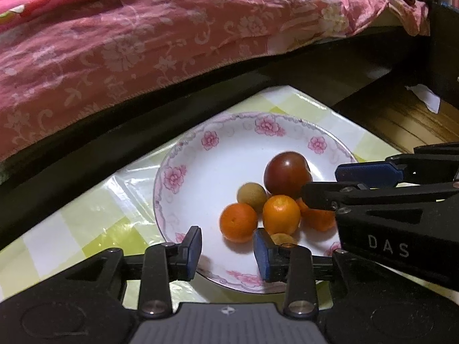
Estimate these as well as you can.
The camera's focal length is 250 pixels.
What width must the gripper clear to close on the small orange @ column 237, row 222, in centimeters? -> Looks like 2.9cm.
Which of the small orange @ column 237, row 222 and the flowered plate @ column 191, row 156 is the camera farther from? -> The flowered plate is deeper.
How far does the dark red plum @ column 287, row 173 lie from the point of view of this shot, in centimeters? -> 19.8cm or so.
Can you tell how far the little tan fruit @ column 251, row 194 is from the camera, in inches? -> Its depth is about 8.0in.
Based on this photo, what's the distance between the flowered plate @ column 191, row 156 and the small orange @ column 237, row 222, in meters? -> Just about 0.088m.
